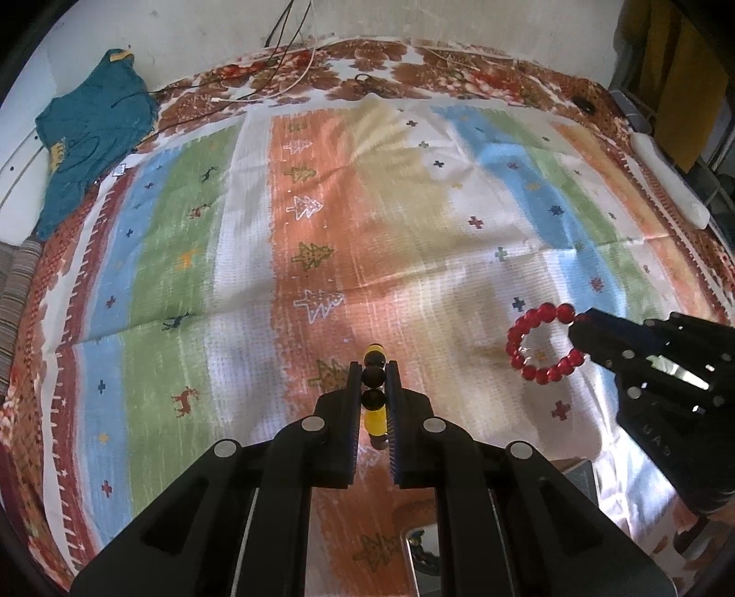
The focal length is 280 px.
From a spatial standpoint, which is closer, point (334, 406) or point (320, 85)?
point (334, 406)

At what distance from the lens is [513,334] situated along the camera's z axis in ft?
0.633

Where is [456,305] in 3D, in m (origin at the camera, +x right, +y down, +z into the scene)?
(0.080, 0.002, 0.260)

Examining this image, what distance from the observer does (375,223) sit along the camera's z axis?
0.299m

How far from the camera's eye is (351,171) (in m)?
0.344

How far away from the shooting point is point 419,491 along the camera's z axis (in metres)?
0.185

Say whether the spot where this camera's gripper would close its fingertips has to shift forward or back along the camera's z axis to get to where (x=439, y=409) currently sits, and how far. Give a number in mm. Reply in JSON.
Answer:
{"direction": "forward", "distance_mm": 85}

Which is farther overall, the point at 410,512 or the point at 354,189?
the point at 354,189

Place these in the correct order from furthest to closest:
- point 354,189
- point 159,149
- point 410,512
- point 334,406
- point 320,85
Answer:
point 320,85 > point 159,149 > point 354,189 > point 410,512 > point 334,406

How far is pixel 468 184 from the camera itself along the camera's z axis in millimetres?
339

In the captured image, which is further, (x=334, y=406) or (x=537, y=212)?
(x=537, y=212)

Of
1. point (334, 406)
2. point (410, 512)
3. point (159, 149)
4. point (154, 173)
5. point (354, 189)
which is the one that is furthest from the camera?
point (159, 149)

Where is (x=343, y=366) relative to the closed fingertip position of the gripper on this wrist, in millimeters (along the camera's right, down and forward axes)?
(-24, 18, 99)

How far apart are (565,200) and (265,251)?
1.437 ft

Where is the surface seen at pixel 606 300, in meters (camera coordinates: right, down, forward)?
(0.298, -0.003, 0.268)

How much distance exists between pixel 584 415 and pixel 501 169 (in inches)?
14.06

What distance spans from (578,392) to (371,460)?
0.678 feet

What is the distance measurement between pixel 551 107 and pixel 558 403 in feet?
2.723

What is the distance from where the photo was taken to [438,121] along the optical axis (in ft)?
1.398

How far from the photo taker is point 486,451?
6.7 centimetres

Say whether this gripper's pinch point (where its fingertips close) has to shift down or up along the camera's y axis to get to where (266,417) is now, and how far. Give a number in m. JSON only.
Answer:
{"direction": "down", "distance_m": 0.055}

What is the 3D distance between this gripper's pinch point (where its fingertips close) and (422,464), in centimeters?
6.7

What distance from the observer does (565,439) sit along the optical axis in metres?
0.193

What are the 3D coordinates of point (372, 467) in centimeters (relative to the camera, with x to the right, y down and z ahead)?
(0.0, 12.6, 19.1)

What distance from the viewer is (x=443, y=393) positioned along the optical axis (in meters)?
0.223

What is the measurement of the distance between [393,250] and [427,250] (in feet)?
0.113

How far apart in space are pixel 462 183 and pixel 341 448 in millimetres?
357
